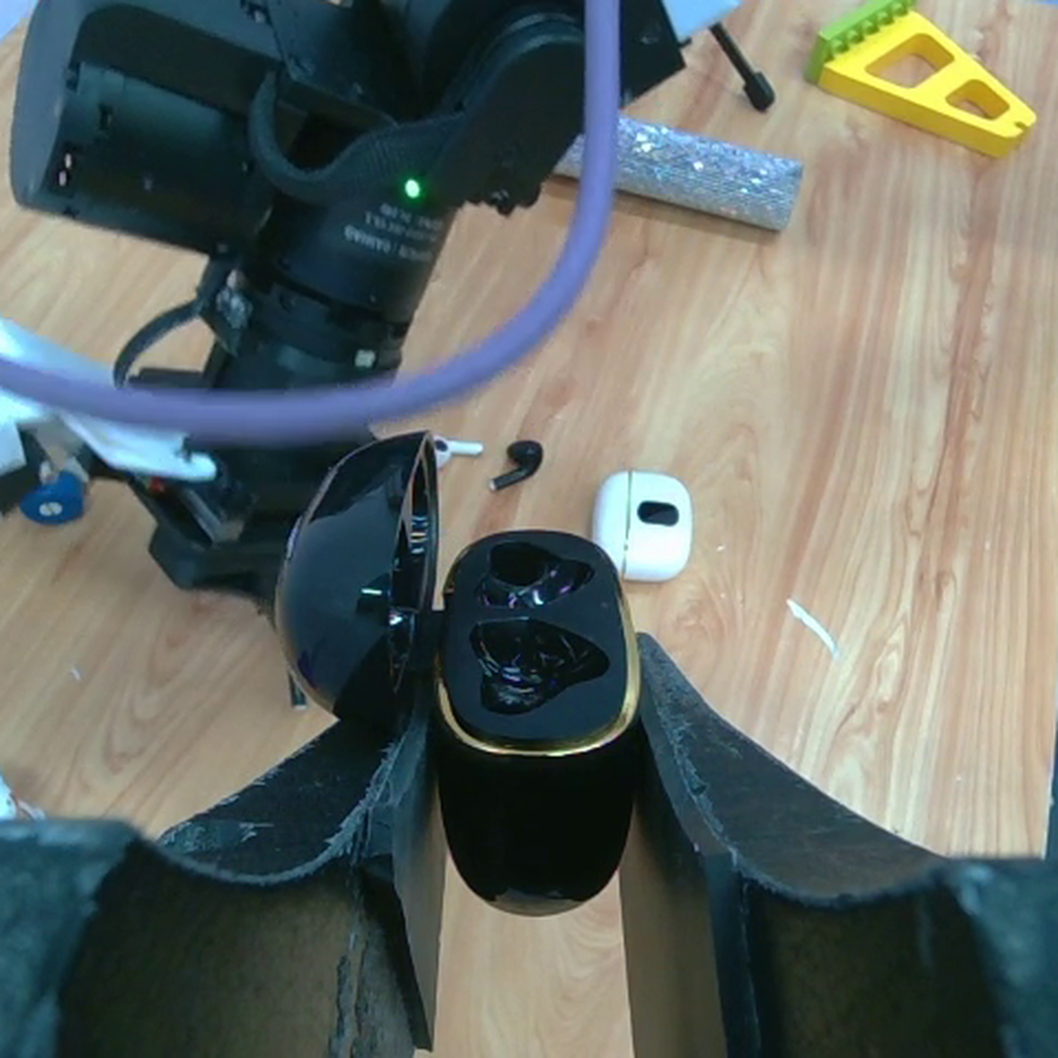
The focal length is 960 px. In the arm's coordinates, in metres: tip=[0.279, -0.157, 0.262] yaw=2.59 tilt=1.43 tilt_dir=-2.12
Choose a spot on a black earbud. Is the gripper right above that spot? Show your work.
Black earbud: pixel (527, 452)
Going straight down, the gripper lands at: (539, 649)
Offset right in the image ≈ -0.012 m
Offset up in the image ≈ 0.213 m
Image right, in the arm's axes = (cos(yaw), sin(yaw)) = (cos(2.59), sin(2.59)) = (-0.852, 0.524)
Image up, in the arm's axes = (-sin(yaw), cos(yaw)) = (-0.524, -0.852)
Move = offset right × image right + offset up × image up = -0.012 × (-0.852, 0.524) + 0.213 × (-0.524, -0.852) = (-0.101, -0.188) m
Goal = tip + move = (0.279, -0.157) + (-0.101, -0.188) = (0.178, -0.345) m
Length of the move = √((-0.101)² + (-0.188)²) = 0.213 m
Lined up (within 0.02 m)? 0.213 ≥ 0.02, so no
